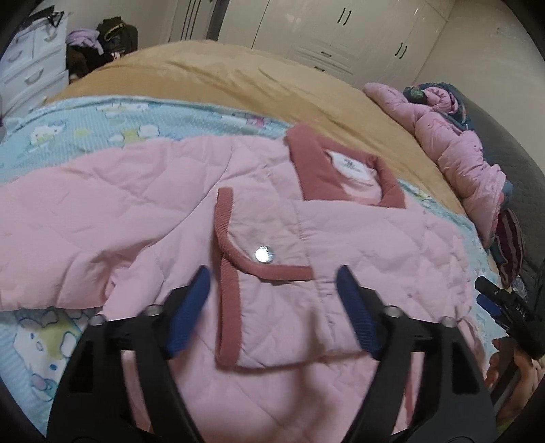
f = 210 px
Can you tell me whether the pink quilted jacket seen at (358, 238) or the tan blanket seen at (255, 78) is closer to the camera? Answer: pink quilted jacket
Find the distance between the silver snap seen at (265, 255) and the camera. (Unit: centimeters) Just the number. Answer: 15.1
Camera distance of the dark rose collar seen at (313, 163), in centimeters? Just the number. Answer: 25.6
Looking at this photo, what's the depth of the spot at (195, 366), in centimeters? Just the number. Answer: 10.6
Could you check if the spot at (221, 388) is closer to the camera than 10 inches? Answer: Yes.
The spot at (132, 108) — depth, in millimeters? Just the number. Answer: 276
